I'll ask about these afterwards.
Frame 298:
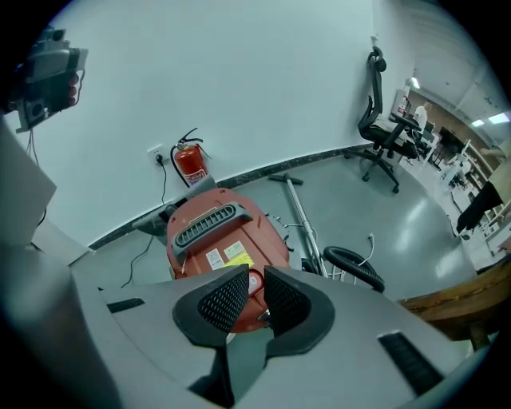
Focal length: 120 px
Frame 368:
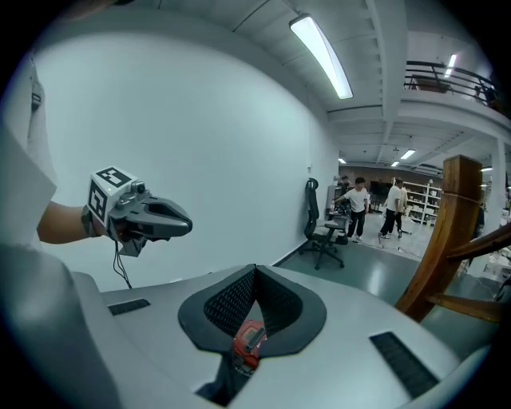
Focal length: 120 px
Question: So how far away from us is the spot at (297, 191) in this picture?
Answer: Somewhere near 1.475 meters.

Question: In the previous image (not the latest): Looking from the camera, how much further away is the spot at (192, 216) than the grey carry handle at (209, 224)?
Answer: Approximately 0.044 meters.

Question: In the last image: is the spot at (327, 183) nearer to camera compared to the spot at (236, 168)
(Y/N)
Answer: N.

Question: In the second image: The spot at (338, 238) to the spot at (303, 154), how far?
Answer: My estimate is 1.141 meters.

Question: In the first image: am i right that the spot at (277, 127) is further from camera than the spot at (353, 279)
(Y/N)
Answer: Y.

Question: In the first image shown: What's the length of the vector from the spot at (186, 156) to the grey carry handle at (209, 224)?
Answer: Looks like 0.481 meters.

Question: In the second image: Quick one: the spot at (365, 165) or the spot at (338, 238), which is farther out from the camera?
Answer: The spot at (365, 165) is the farther one.

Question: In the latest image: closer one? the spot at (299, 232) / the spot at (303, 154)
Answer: The spot at (303, 154) is closer.

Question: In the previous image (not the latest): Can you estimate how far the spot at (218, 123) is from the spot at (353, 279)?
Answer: They're about 1.073 meters apart.

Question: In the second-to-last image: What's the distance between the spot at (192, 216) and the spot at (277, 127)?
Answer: It's about 0.755 meters.

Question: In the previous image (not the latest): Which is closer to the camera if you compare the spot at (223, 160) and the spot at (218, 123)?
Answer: The spot at (218, 123), it seems.

